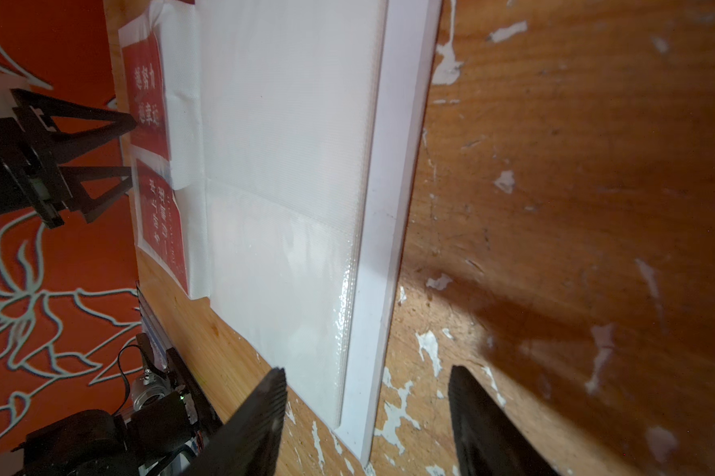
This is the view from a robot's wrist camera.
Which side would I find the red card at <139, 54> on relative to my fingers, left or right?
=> Left.
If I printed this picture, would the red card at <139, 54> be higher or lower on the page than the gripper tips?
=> Higher.
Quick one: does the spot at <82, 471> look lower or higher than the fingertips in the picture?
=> Lower.
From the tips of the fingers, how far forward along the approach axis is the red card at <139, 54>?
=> 22.3 centimetres.
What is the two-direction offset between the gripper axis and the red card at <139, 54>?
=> 21.3 centimetres to the left, then 11.2 centimetres up.
